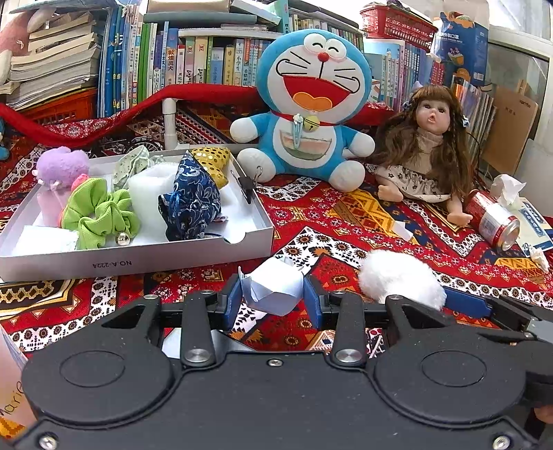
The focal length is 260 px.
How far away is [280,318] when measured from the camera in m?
0.193

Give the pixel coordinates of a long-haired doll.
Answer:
(429,145)

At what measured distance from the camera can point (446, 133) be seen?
1.245 feet

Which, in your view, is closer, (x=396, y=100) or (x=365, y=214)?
(x=365, y=214)

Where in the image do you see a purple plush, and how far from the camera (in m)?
(61, 166), 0.215 m

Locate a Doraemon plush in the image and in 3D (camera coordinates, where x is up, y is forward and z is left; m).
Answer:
(308,114), at (0.147, 0.345, -0.047)

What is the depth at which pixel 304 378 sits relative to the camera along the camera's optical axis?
5.0cm

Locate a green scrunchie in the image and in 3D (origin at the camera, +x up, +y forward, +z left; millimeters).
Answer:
(100, 216), at (1, 197, 158)

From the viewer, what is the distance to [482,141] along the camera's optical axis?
634 millimetres

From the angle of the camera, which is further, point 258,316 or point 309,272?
point 309,272

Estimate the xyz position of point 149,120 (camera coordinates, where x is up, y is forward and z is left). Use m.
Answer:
(0.186, 0.426, 0.238)

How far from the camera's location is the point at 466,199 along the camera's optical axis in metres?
0.374

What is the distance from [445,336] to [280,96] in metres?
0.350

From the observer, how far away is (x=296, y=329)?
0.186 metres

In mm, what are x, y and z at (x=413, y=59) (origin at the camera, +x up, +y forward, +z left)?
(432, 528, -376)

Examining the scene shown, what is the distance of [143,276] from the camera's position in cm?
20.7

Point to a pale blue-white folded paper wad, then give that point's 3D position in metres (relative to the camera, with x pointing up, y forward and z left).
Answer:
(273,289), at (-0.037, 0.130, 0.001)

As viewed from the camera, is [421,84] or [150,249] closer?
[150,249]

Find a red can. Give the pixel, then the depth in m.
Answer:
(494, 222), 0.305 m

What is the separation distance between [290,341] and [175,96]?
1.330 feet

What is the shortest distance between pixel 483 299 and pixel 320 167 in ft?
0.977

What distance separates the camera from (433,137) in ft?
1.267

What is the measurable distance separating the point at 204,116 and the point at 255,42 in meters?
0.186
